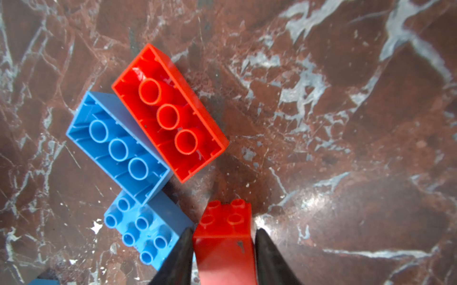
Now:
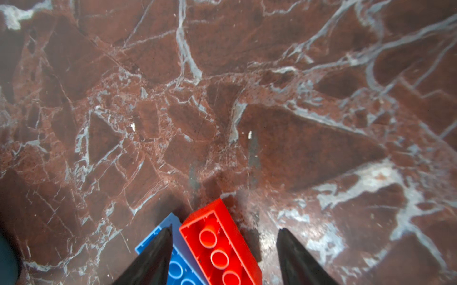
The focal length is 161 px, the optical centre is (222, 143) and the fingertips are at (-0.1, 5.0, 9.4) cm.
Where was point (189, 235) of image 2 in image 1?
[126, 92]
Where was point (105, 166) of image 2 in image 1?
[31, 62]
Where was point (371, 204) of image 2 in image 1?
[354, 16]
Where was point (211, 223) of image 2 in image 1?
[152, 68]
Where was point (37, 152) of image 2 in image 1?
out of view
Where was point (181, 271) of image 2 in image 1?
[126, 150]
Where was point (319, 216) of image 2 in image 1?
[291, 53]
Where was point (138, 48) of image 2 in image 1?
out of view
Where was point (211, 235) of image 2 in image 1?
[154, 86]
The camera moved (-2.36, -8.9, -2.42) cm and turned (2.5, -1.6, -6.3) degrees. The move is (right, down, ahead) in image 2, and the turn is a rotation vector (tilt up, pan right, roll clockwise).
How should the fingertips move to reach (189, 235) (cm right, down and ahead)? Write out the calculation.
Match in image 1: (126, 92)
Lens distortion: small
Corrected for the turn = (126, 92) rotated by (-2.5, 1.6, 6.3) degrees = (139, 91)
Parallax in y = 91 − 235 = -144 px
Pixels from centre = 91 − 143 = -52 px
Depth = (focal length × move down − pixels from centre × move ahead) / parallax = (161 × (-8.9) − (-52) × (-2.42)) / (-144) = (-1432.9 − 125.84) / (-144) = -1558.74 / (-144) = 10.8 cm
Right of the camera ≈ -2.2 cm
Down from the camera ≈ 5.8 cm
From the fingertips = (right, down, depth) − fingertips = (-2.2, 5.8, 10.8) − (-0.1, 5.0, 9.4) = (-2.1, 0.8, 1.4) cm
Is that point where the fingertips would close? maybe
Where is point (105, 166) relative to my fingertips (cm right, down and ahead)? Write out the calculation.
Match in image 1: (31, 62)
Lens distortion: small
Corrected for the turn = (31, 62) rotated by (-2.5, 1.6, 6.3) degrees = (55, 54)
Parallax in y = 54 − 166 = -112 px
Pixels from centre = 54 − 143 = -89 px
Depth = (focal length × move down − pixels from centre × move ahead) / parallax = (161 × (-8.9) − (-89) × (-2.42)) / (-112) = (-1432.9 − 215.38) / (-112) = -1648.28 / (-112) = 14.7 cm
Right of the camera ≈ -10.7 cm
Down from the camera ≈ 1.9 cm
From the fingertips = (right, down, depth) − fingertips = (-10.7, 1.9, 14.7) − (-0.1, 5.0, 9.4) = (-10.6, -3.1, 5.3) cm
Is that point where the fingertips would close? no
